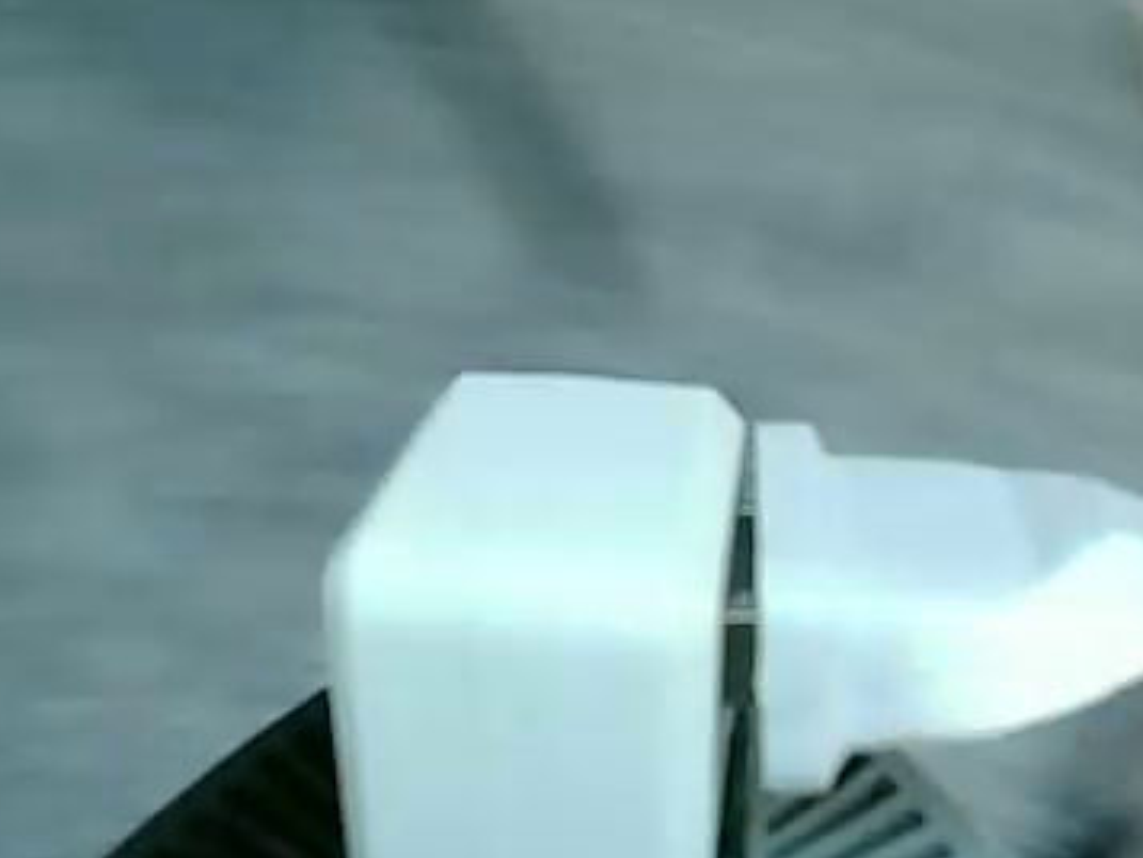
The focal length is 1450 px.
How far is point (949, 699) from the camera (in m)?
0.098
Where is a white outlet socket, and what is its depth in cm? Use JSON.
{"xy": [529, 763], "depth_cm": 9.2}
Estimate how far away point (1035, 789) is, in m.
0.208
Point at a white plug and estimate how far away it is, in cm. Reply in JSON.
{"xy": [1045, 609], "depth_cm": 9.6}
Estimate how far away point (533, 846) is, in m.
0.095
